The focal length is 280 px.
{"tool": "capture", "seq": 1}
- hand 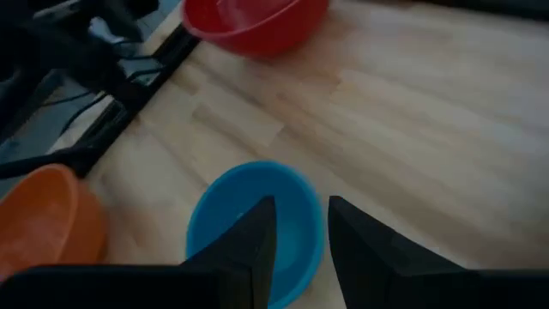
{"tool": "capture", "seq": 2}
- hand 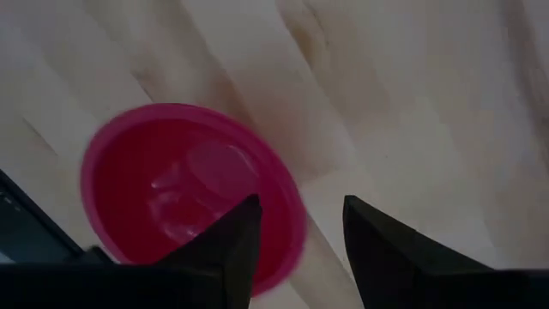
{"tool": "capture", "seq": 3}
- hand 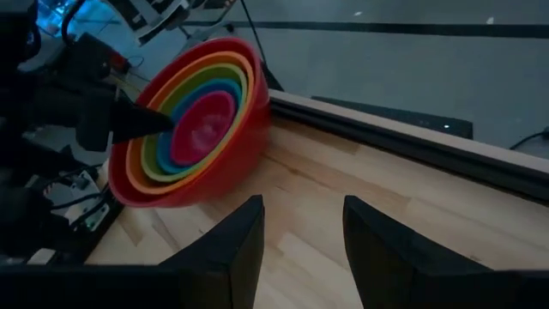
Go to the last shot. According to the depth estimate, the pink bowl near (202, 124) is 43 cm from the camera.
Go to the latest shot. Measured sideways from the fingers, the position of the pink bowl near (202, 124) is 13 cm to the left.
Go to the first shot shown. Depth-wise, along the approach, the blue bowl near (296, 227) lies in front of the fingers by 16 cm.
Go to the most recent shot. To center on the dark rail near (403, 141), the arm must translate right.
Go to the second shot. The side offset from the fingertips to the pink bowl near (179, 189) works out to 7 cm to the left.
